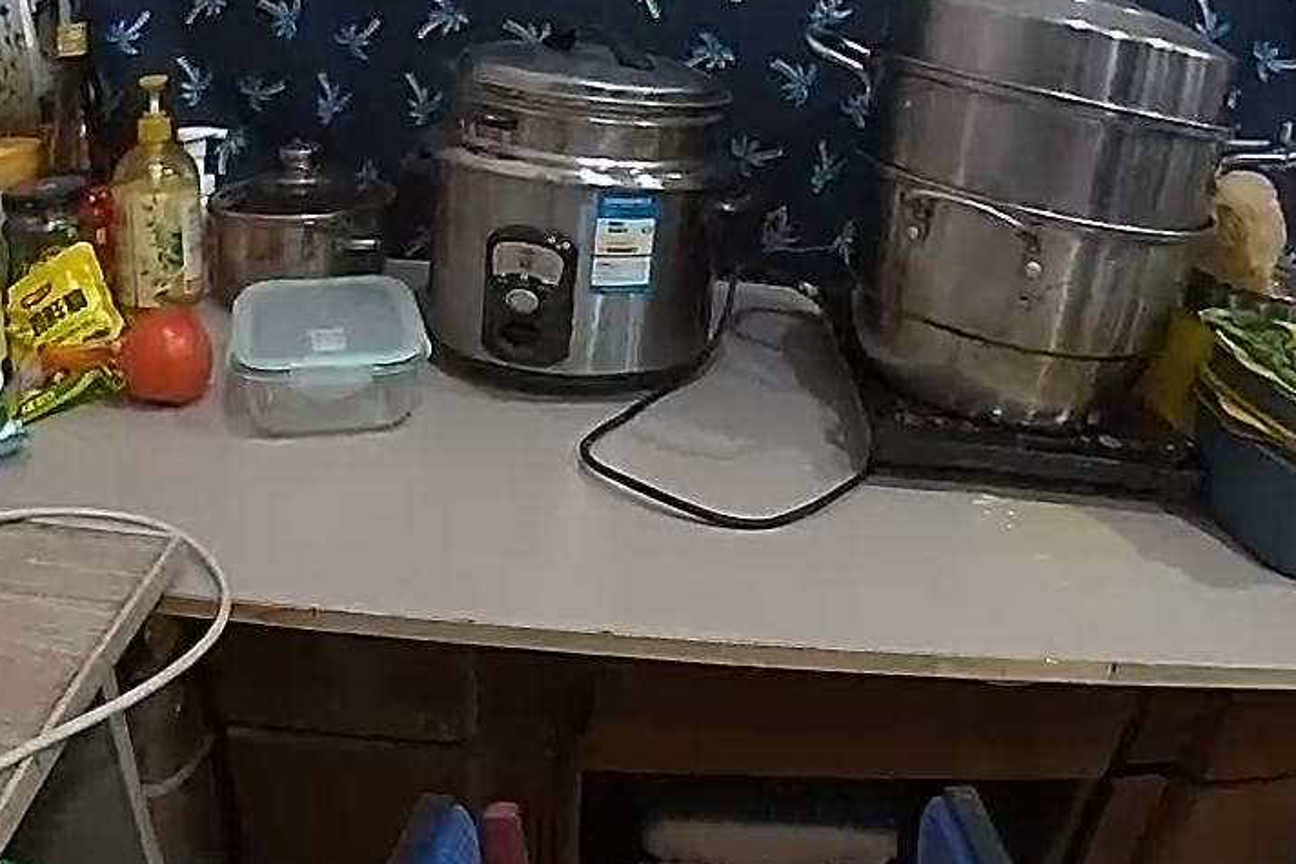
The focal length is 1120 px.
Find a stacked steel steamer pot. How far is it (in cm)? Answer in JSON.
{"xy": [1029, 199], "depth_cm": 73.0}
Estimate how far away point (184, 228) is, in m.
0.904
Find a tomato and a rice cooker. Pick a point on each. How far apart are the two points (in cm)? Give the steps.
Tomato: pixel (168, 353), depth ≈ 78.4 cm
Rice cooker: pixel (574, 235), depth ≈ 81.0 cm
Gap across the image ≈ 32.4 cm
Depth gap = 81.0 - 78.4 = 2.6 cm
Straight-line distance = √(gap across the image² + depth gap²) = √(32.4² + 2.6²) = 32.5 cm
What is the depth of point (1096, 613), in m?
0.690
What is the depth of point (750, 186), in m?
1.117
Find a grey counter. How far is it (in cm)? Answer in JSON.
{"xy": [874, 581], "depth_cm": 69.8}
